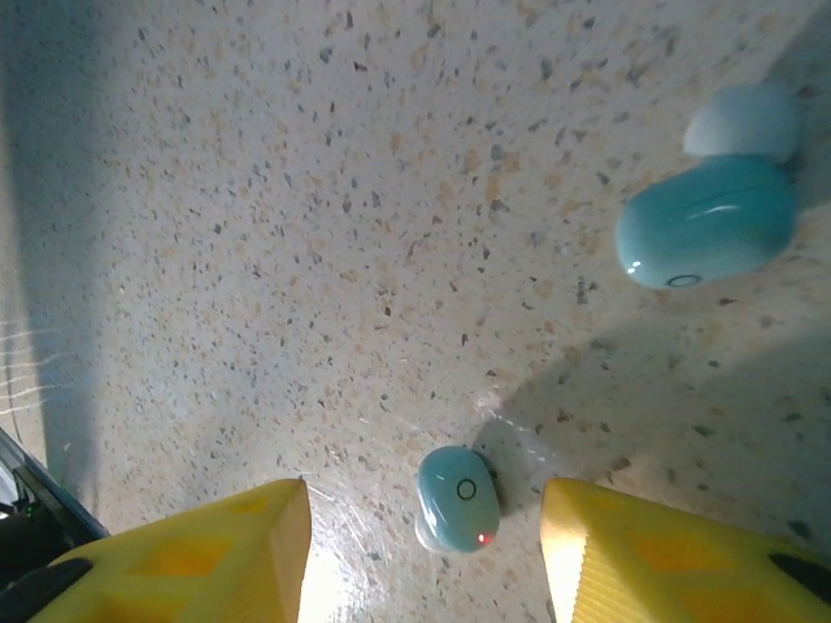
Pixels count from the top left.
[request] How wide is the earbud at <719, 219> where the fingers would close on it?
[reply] 1.5 centimetres
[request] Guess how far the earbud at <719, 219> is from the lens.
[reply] 6.1 centimetres
